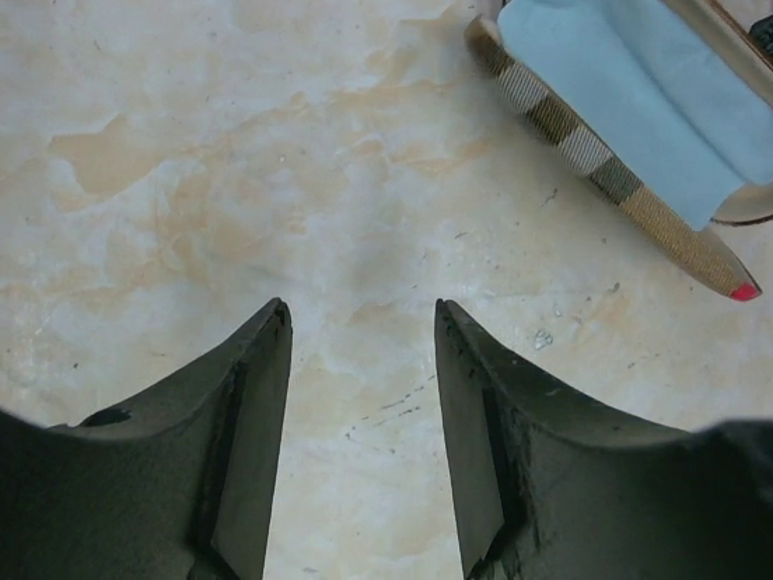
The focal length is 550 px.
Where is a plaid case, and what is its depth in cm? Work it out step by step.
Position in the image: (699, 251)
Opposite edges: (465, 32), (747, 299)
Size in pixels = √((747 - 465)² + (299 - 32)²) = 388 px
Real size ≈ 15.1 cm
Distance from the camera = focal length × real size / size in pixels = 550 × 15.1 / 388 = 21.4 cm
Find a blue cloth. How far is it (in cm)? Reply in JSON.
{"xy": [591, 27], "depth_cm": 22.5}
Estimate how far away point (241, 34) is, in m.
0.223
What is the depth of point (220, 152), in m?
0.221
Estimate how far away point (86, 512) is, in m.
0.049
